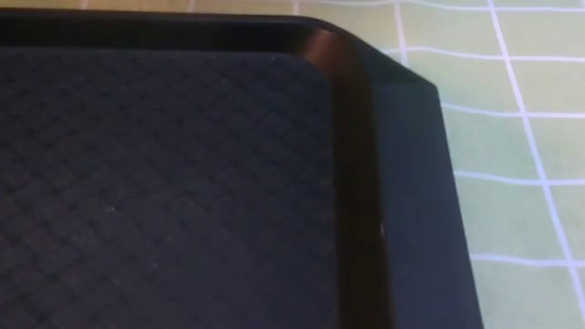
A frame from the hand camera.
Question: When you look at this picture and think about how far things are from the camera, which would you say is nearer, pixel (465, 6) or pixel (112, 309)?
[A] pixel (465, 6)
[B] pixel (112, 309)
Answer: B

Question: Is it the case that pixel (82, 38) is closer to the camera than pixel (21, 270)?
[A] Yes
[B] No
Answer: B

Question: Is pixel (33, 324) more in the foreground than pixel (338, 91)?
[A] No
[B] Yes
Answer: B

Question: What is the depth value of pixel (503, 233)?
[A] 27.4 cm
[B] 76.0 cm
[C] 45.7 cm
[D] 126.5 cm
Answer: A

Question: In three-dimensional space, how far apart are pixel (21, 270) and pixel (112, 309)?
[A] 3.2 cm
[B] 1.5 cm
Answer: A

